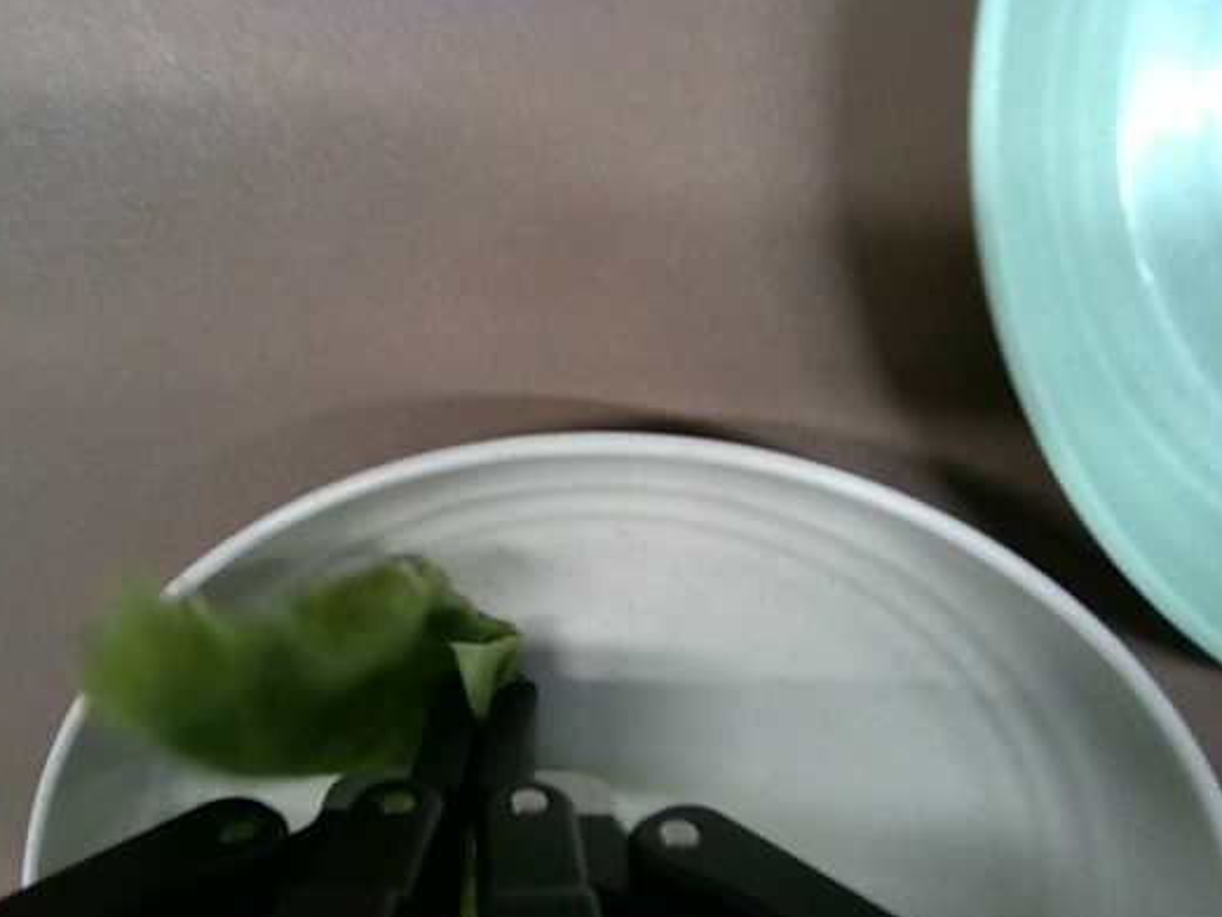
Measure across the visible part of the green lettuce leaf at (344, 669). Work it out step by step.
True size ≈ 6.4 cm
Edges: (95, 703), (520, 646)
Size in pixels = √((520 - 95)² + (703 - 646)²) = 429 px
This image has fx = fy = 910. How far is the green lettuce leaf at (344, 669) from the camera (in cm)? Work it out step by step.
Depth = focal length × true size / size in pixels = 910 × 6.4 / 429 = 13.6 cm
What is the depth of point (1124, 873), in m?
0.147
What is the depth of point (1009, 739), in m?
0.147
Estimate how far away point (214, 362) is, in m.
0.151
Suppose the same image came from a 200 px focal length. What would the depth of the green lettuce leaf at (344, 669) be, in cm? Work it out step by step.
Depth = focal length × true size / size in pixels = 200 × 6.4 / 429 = 3.0 cm
